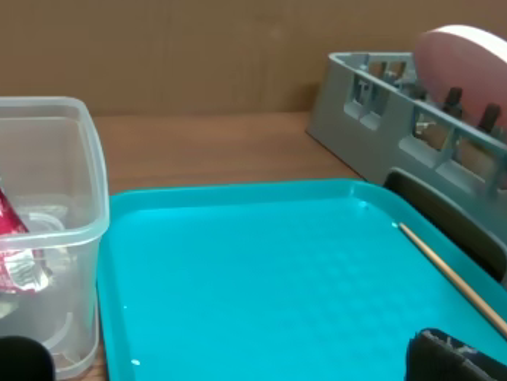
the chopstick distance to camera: 0.338 meters.
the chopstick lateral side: Right.
